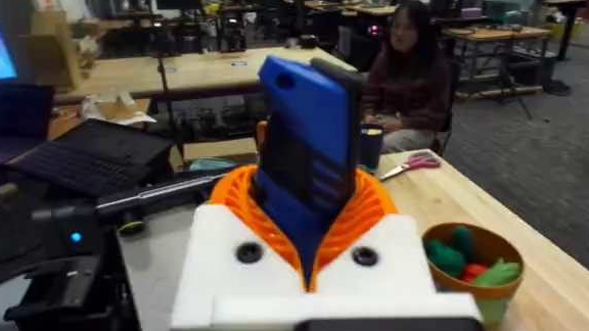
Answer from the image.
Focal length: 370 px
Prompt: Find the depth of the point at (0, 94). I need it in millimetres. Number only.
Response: 1517

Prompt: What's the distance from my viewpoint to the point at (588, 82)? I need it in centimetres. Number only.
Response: 462.7

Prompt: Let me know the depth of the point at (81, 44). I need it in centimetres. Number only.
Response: 251.2

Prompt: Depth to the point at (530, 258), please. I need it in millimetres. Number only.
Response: 668

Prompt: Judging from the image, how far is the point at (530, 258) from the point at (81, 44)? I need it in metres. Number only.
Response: 2.793

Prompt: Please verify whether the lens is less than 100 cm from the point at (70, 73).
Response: nope

